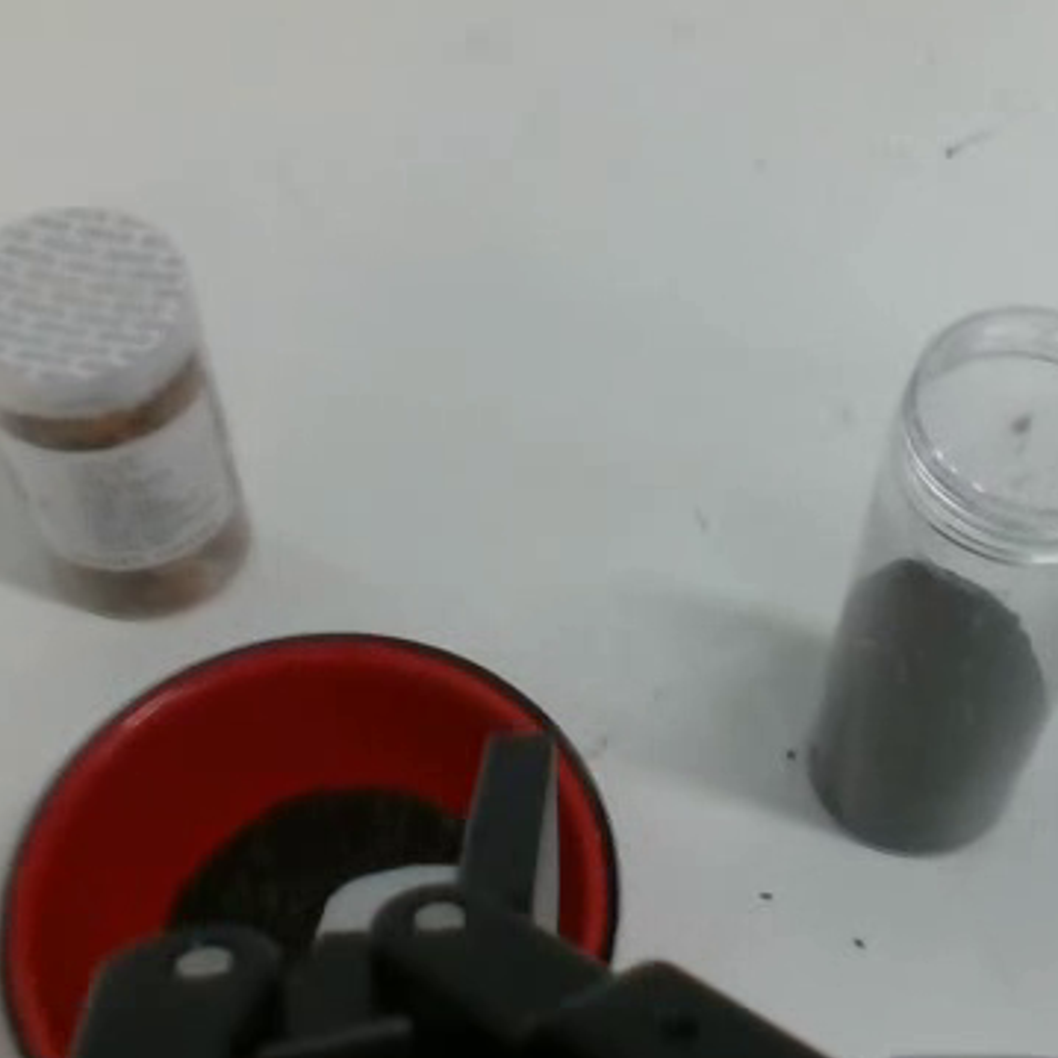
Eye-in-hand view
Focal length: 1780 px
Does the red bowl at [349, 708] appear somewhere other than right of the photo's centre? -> yes
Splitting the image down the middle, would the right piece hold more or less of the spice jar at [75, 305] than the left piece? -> less
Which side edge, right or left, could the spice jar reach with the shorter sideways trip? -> left
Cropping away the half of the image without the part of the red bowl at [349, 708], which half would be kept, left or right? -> left
